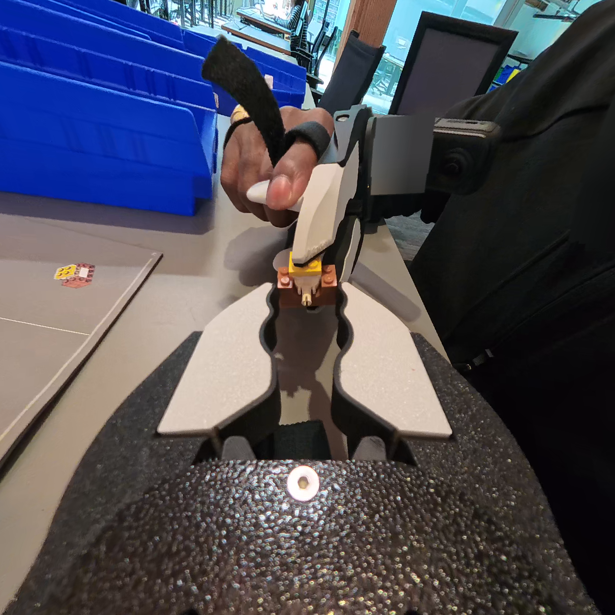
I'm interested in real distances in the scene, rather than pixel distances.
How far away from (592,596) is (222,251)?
371 mm

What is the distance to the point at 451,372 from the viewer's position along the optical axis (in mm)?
77

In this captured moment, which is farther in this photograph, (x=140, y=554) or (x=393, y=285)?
(x=393, y=285)

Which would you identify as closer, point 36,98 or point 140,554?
point 140,554

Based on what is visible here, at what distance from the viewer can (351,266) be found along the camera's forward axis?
0.636 ft

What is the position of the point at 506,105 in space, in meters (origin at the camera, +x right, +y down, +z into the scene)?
(0.203, -0.206, 0.264)

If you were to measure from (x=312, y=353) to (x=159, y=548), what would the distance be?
171mm

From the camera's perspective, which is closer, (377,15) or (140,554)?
(140,554)

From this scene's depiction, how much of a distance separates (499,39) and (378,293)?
0.752 metres

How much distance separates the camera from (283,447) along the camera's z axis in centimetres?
15.6

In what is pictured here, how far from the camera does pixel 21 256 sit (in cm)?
19.3

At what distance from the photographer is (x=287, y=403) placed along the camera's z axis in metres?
0.178

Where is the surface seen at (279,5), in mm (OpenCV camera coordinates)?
(-397, -4223, 3613)

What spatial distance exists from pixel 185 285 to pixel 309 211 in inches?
5.65

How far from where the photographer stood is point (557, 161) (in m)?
0.206

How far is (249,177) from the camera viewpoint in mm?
177

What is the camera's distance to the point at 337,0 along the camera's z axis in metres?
3.704

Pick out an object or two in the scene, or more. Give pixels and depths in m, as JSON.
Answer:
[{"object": "bench", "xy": [186, 292], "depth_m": 0.214}, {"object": "brown brick", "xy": [327, 293], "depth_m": 0.137}]
